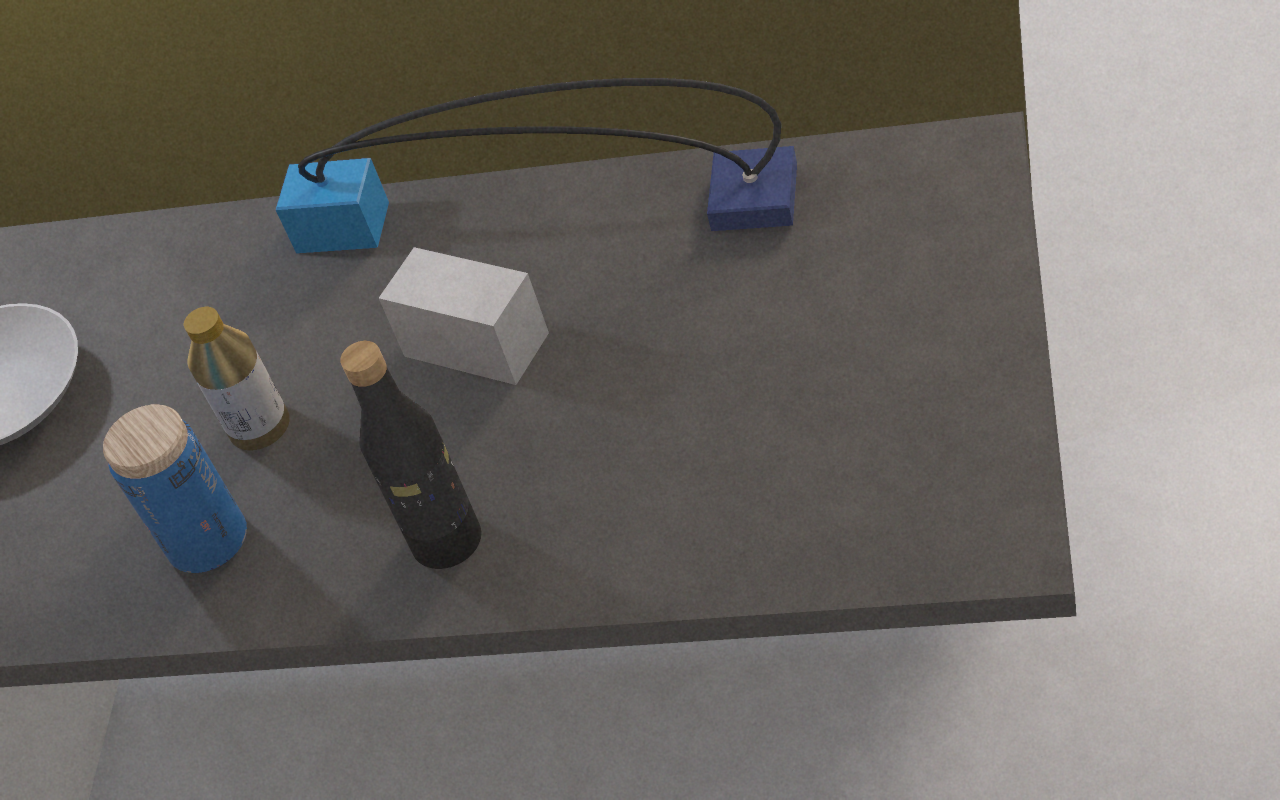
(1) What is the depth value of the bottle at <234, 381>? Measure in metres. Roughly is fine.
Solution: 1.7 m.
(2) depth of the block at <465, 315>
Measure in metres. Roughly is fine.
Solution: 1.7 m.
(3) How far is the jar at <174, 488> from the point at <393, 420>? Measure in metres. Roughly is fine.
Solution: 0.2 m.
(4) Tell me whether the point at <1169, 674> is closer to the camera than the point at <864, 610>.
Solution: No.
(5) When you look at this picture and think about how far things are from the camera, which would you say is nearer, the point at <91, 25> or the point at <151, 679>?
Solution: The point at <91, 25>.
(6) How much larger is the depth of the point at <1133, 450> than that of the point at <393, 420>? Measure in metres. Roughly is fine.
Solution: 1.1 m.
